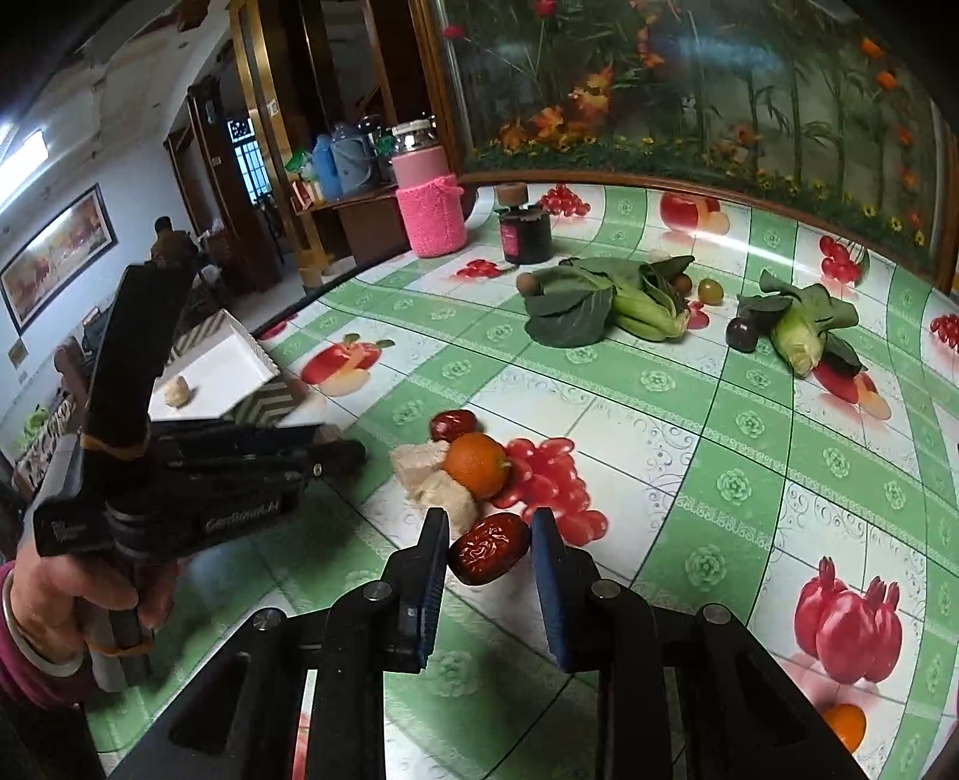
Q1. Locate the wrinkled red date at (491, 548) in 3D relative to the camera. Output x, y, z in centimeters, where the axes are x right, y down, z forward.
A1. (0.3, 3.8, 11.2)

